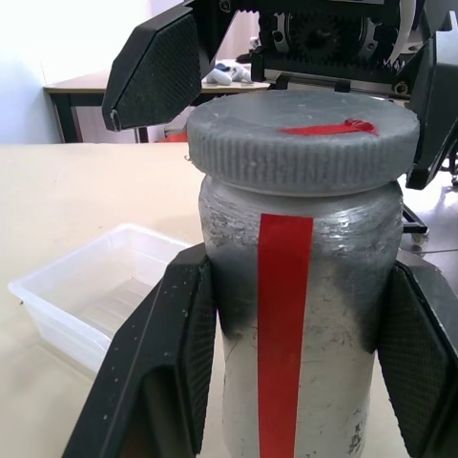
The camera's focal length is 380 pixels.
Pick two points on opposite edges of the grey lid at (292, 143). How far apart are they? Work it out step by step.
Physical size ~ 4.2 cm
Edges: (189, 143), (416, 143)
Apparent size = 416 - 189 = 227 px
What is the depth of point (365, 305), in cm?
7.8
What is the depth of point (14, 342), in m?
0.267
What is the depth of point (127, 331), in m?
0.066
